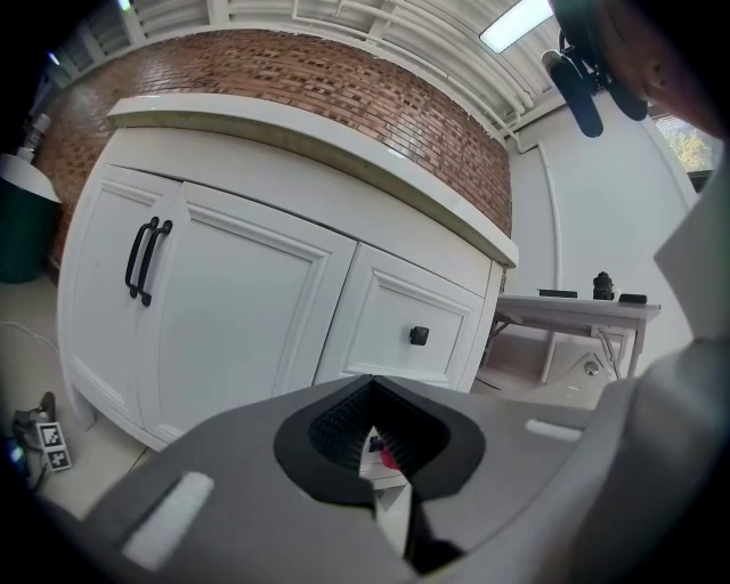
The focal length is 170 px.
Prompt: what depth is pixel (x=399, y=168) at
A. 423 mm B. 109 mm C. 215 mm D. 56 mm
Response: C

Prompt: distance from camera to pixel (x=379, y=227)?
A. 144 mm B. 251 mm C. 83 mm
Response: B

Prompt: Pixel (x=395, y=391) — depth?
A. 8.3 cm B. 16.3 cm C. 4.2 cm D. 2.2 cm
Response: A

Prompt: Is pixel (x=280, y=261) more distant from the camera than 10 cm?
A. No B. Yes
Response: B

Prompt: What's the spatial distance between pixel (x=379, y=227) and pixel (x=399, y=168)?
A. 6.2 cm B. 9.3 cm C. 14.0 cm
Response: B

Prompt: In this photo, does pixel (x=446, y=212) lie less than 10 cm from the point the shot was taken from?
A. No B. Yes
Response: A

